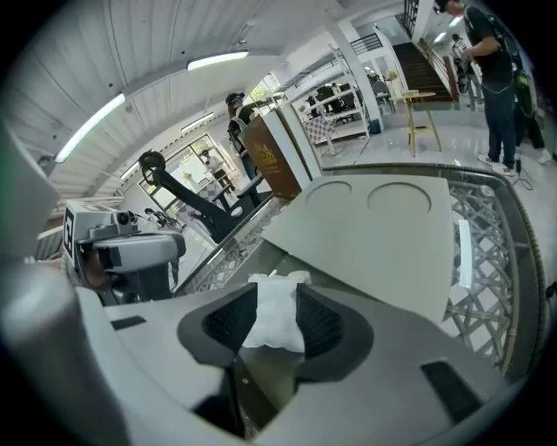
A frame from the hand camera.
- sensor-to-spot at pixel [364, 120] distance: 1900 millimeters
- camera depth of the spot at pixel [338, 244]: 139 millimeters
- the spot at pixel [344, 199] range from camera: 183 millimeters
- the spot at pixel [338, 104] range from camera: 2455 millimeters
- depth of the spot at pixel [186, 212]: 1290 millimeters
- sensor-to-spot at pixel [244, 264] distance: 211 millimeters
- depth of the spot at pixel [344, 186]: 206 millimeters
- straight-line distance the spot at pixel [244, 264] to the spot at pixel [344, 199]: 189 millimeters
